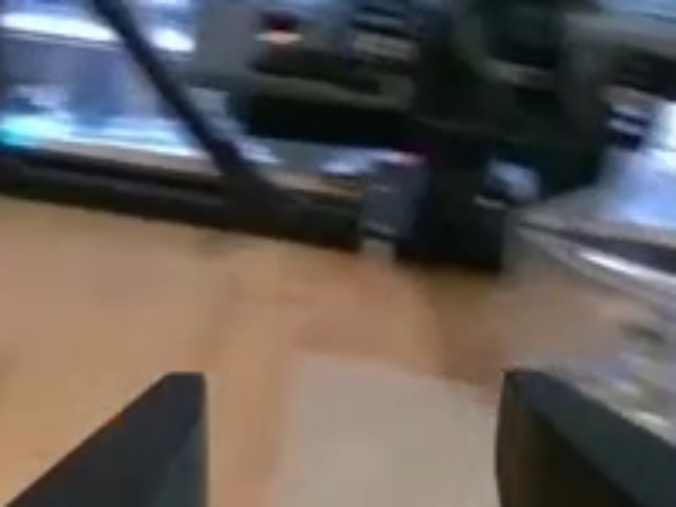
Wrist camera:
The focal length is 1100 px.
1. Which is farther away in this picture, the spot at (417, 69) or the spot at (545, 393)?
the spot at (417, 69)
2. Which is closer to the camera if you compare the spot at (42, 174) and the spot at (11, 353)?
the spot at (11, 353)
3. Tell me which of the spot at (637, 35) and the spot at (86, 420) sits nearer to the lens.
the spot at (86, 420)
